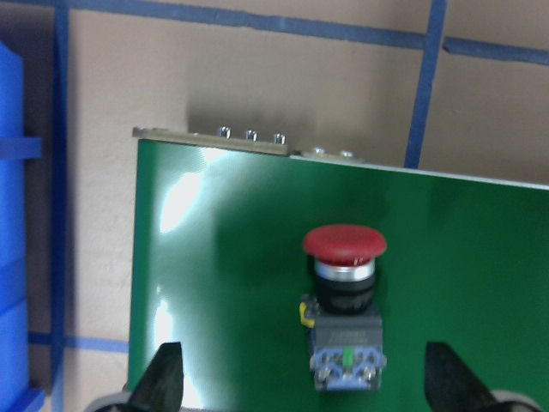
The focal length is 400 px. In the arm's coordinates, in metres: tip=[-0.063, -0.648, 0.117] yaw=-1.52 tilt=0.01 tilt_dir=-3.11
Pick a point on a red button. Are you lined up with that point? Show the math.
Red button: at (338, 245)
Going straight down, the gripper lands at: (300, 300)
Error right in the image ≈ 0.020 m
Error up in the image ≈ 0.032 m
Image right, in the arm's axes = (cos(yaw), sin(yaw)) = (cos(-1.52), sin(-1.52)) = (0.051, -0.999)
Image up, in the arm's axes = (-sin(yaw), cos(yaw)) = (0.999, 0.051)
Move = error right × image right + error up × image up = 0.020 × (0.051, -0.999) + 0.032 × (0.999, 0.051) = (0.033, -0.018) m
Target = tip + move = (-0.063, -0.648) + (0.033, -0.018) = (-0.030, -0.666) m
Distance to move = √(0.033² + (-0.018)²) = 0.038 m
Lined up (within 0.02 m)? 0.038 ≥ 0.02, so no
